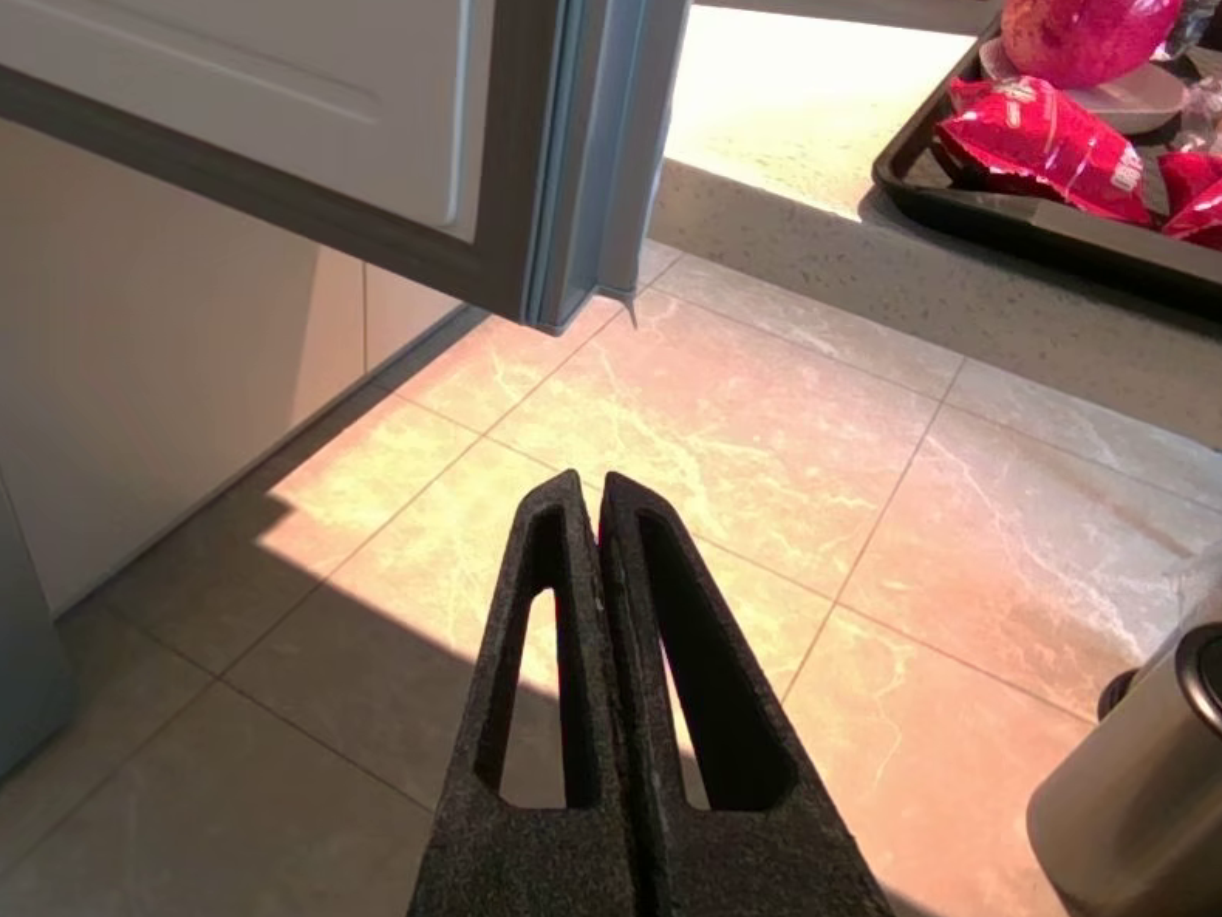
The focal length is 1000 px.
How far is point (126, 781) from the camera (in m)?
1.124
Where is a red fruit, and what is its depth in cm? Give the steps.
Position in the image: (1086, 27)
Opposite edges: (1001, 33), (1167, 33)
Size in pixels = 1167 - 1001 = 166 px
Physical size: about 8.1 cm
Depth = focal length * physical size / size in pixels = 1000 * 8.1 / 166 = 48.8 cm
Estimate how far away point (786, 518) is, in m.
1.535
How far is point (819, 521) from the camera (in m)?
1.536
